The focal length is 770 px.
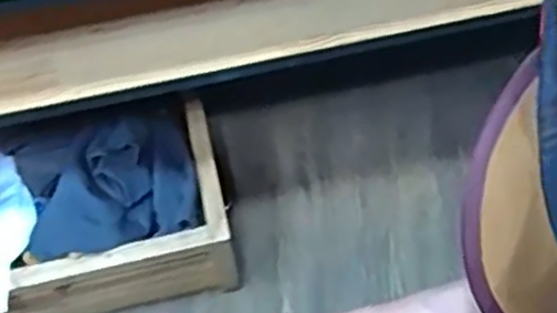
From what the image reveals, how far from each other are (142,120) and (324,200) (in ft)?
1.52

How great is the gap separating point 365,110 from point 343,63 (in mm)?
129

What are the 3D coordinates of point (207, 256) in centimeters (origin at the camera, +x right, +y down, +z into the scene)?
(-12.8, 17.9, 140.2)

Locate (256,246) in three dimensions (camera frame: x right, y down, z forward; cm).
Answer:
(-4.5, 19.0, 164.6)

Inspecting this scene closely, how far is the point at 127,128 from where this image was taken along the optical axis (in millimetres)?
1327

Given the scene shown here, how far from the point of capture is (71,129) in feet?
4.48

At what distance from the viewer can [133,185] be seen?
136.9 centimetres

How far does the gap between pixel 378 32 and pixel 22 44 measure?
0.52 meters

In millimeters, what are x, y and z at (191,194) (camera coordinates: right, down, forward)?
(-154, 67, 1382)

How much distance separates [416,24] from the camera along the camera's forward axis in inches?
45.07

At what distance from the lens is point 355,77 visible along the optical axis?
5.636ft

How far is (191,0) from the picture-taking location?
3.676 ft

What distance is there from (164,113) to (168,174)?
0.11 metres

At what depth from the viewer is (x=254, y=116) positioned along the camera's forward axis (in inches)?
67.78

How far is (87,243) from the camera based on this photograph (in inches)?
53.25

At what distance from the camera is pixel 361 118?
1.77 m

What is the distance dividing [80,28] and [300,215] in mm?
692
